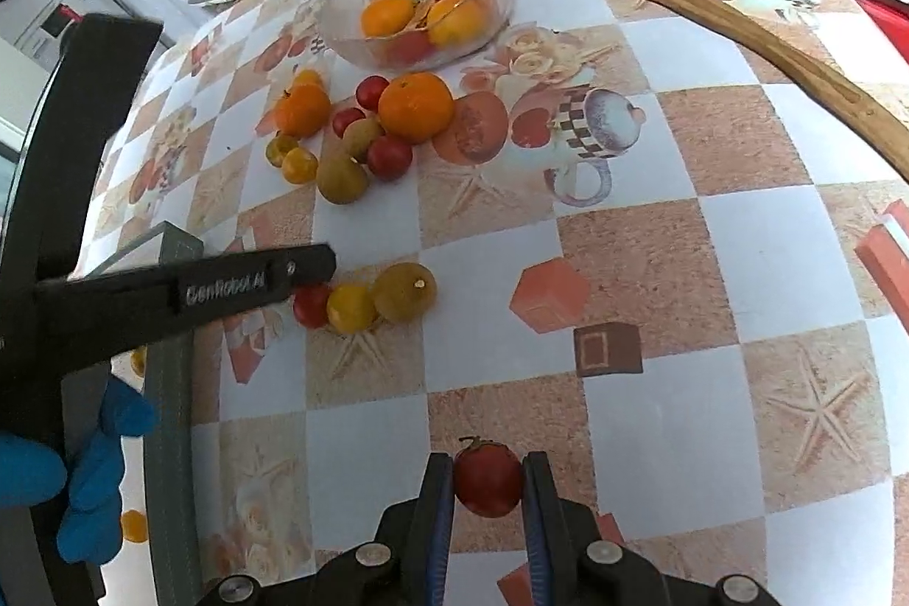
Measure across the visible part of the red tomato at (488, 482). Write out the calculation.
Actual size: about 2.1 cm
Endpoints: (488, 439), (488, 518)
Size in pixels = 518 - 439 = 79 px
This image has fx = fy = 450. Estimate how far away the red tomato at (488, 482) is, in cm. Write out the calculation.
Distance = focal length * actual size / size in pixels = 450 * 2.1 / 79 = 12.0 cm
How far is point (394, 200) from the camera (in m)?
0.217
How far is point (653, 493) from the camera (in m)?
0.153
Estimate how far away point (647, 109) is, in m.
0.189
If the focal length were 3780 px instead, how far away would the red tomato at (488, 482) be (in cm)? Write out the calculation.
Distance = focal length * actual size / size in pixels = 3780 * 2.1 / 79 = 100.5 cm
